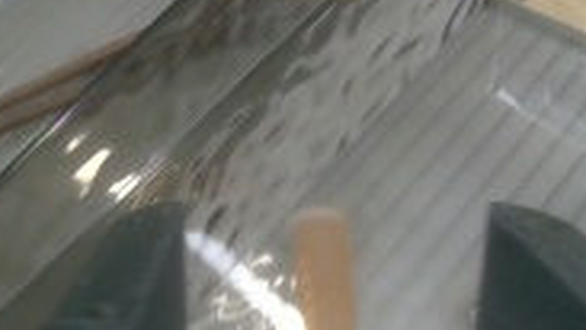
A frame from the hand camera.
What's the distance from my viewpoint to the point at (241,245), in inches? Around 9.2 inches.
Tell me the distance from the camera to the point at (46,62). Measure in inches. Estimated at 11.9 inches.
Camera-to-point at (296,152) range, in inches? It's about 9.1 inches away.
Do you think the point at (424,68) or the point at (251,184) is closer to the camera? Should be the point at (251,184).
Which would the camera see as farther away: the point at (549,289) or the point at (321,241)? The point at (321,241) is further.
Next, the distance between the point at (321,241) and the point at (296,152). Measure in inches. Just about 1.3 inches.
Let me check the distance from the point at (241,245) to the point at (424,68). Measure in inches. Close to 4.1 inches.
